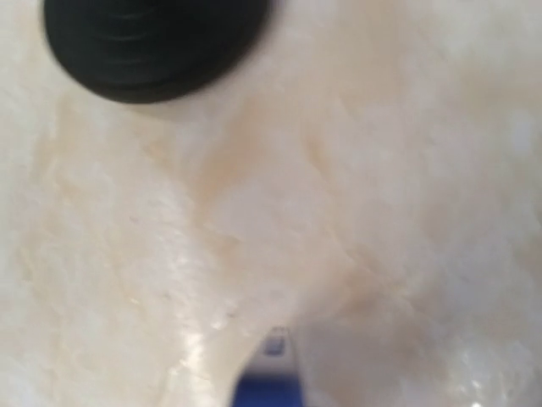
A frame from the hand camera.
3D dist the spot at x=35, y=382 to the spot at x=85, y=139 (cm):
13.9
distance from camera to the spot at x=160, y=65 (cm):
18.7
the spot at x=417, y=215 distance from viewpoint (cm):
17.0
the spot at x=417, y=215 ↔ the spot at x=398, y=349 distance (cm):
5.6
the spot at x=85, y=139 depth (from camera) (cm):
20.9
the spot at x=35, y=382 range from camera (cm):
21.6
